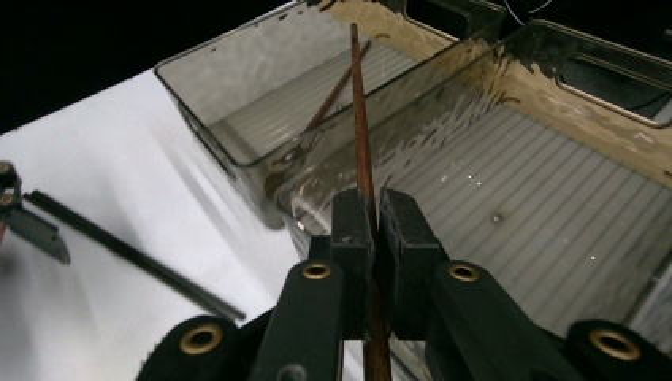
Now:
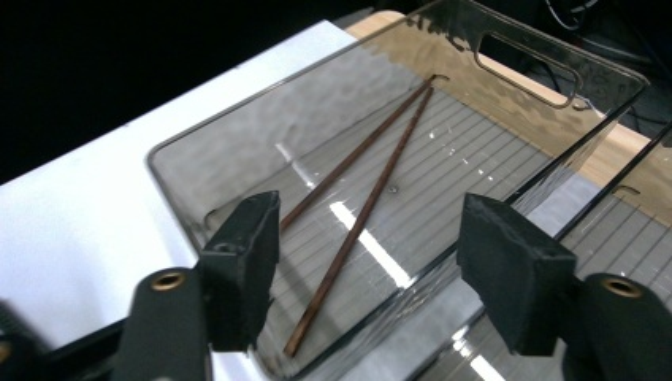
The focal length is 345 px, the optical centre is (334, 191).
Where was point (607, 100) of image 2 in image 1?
[486, 31]
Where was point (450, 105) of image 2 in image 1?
[388, 54]
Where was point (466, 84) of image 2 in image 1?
[400, 38]
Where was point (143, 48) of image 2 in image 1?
[144, 20]
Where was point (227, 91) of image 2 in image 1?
hidden
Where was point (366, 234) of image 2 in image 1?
hidden
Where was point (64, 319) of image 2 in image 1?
[88, 202]
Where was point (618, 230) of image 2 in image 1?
[502, 126]
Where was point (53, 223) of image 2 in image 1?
[75, 144]
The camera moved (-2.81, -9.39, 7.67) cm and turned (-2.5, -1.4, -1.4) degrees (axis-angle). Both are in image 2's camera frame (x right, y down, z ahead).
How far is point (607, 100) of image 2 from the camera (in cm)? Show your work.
Match in image 1: (486, 31)
Lens distortion: small
Without the rotation = (486, 31) rotated by (2.5, 1.4, 1.4) degrees = (504, 14)
Shift in x = 504 - 607 = -103 px
Pixels from centre = 504 - 334 = 170 px
Depth = (focal length * move right - pixels from centre * move ahead) / shift = (345 * (-2.81) - 170 * 7.67) / (-103) = (-969.45 - 1303.9) / (-103) = -2273.35 / (-103) = 22.1 cm
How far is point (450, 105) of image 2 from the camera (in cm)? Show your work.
Match in image 1: (388, 54)
Lens distortion: small
Without the rotation = (388, 54) rotated by (2.5, 1.4, 1.4) degrees = (401, 37)
Shift in y = 37 - 105 = -68 px
Pixels from centre = 37 - 191 = -154 px
Depth = (focal length * move down - pixels from centre * move ahead) / shift = (345 * (-9.39) - (-154) * 7.67) / (-68) = (-3239.55 - (-1181.18)) / (-68) = -2058.37 / (-68) = 30.3 cm
